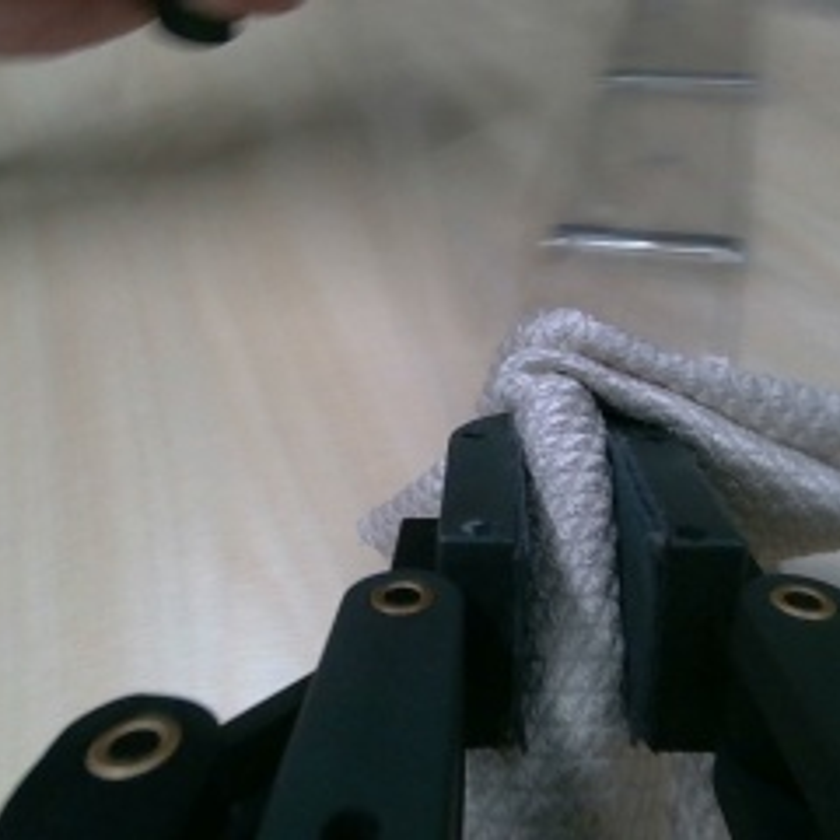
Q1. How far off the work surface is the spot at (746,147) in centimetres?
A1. 0.0 cm.

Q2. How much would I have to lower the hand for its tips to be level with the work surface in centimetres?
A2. 3.1 cm.

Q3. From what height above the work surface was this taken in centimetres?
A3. 12.3 cm.

